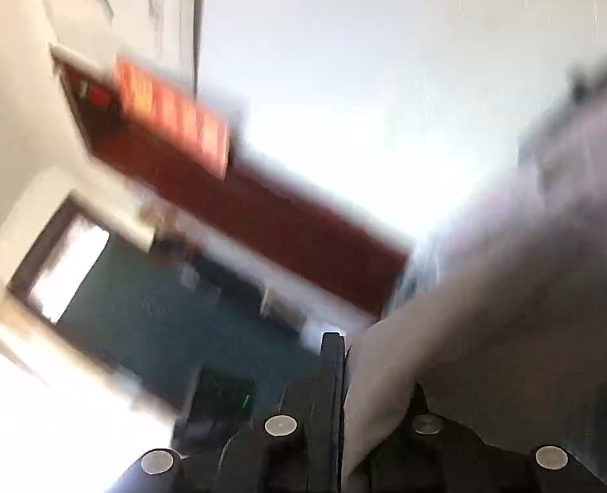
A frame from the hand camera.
Give the depth of the dark red panel near column 259, row 207 relative to the camera. Use meters. Round it. Answer: 2.0 m
